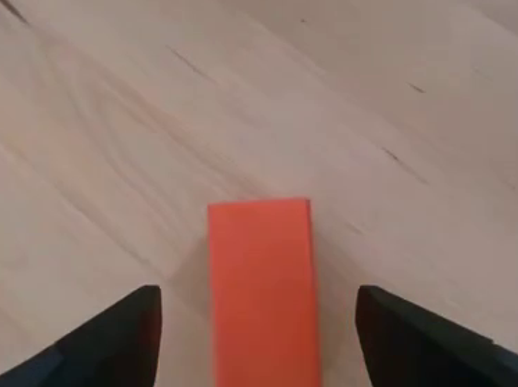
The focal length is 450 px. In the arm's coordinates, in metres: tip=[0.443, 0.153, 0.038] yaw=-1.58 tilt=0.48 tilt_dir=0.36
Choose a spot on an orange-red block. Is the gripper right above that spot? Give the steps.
Orange-red block: pixel (268, 372)
Where the gripper would land: (272, 295)
Offset right in the picture ≈ -0.001 m
Offset up in the picture ≈ -0.021 m
Picture right, in the arm's axes = (cos(yaw), sin(yaw)) = (cos(-1.58), sin(-1.58)) = (-0.009, -1.000)
Picture up, in the arm's axes = (-sin(yaw), cos(yaw)) = (1.000, -0.009)
Move = offset right · picture right + offset up · picture up = -0.001 · (-0.009, -1.000) + (-0.021) · (1.000, -0.009) = (-0.021, 0.001) m
Target = tip + move = (0.443, 0.153) + (-0.021, 0.001) = (0.422, 0.154) m
Distance to move = √((-0.021)² + 0.001²) = 0.021 m
Lined up (within 0.02 m)? 0.021 ≥ 0.02, so no
